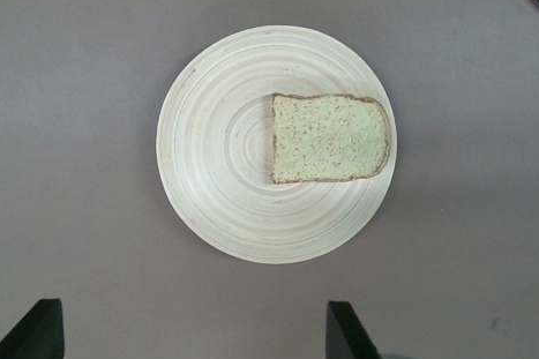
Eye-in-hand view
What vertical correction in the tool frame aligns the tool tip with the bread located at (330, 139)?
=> It's 5.1 centimeters up in the gripper's frame.
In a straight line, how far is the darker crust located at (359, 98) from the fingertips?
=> The gap is 44.2 centimeters.
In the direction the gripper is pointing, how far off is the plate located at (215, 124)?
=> 43.2 centimeters ahead.
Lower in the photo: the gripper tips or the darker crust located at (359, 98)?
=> In the photo, the gripper tips appear lower than the darker crust located at (359, 98).
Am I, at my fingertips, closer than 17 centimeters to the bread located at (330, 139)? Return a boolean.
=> false
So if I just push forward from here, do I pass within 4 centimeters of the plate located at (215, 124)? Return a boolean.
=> false
